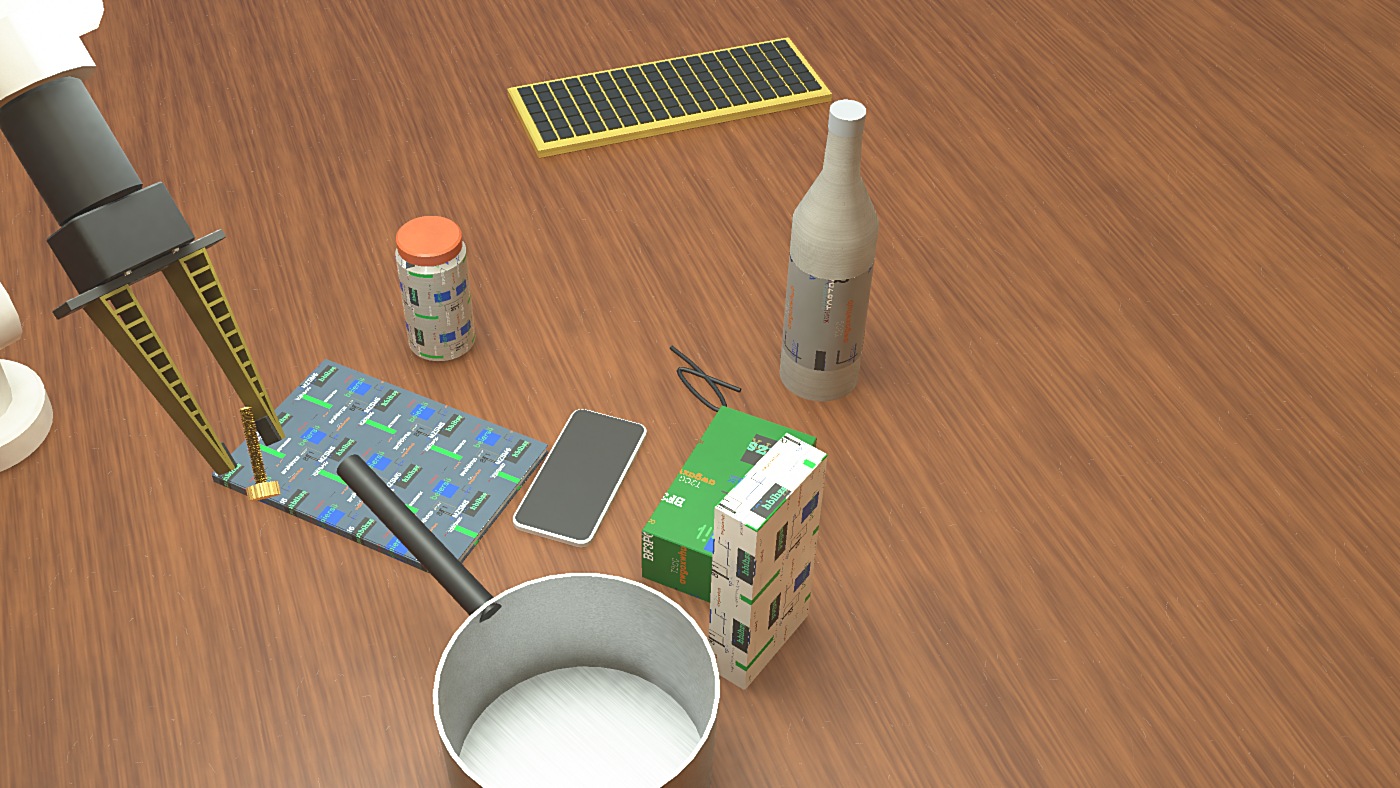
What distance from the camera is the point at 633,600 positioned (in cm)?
114.0

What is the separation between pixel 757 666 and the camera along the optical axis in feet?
3.94

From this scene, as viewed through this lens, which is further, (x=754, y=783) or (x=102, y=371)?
(x=102, y=371)

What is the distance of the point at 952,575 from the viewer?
1.29 meters

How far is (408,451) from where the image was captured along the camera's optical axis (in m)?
1.36

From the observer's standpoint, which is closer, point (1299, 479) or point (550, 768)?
point (550, 768)

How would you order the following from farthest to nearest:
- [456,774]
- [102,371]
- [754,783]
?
[102,371]
[754,783]
[456,774]

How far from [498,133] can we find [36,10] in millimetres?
900

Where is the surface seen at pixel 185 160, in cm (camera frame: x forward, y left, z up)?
(168.0, 57.0, 25.9)

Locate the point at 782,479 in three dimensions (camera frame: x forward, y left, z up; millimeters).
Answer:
(1097, -60, -62)

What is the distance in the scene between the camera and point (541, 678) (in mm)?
1199

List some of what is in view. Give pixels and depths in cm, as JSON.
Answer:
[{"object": "bolt", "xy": [256, 460], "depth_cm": 91.2}, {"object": "box", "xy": [764, 558], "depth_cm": 110.1}]

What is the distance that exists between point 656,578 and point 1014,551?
311mm

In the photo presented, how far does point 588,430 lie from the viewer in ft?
4.55

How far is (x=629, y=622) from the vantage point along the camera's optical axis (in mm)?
1160

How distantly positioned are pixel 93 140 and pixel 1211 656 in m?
0.92

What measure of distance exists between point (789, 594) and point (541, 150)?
705mm

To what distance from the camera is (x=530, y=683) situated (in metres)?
1.20
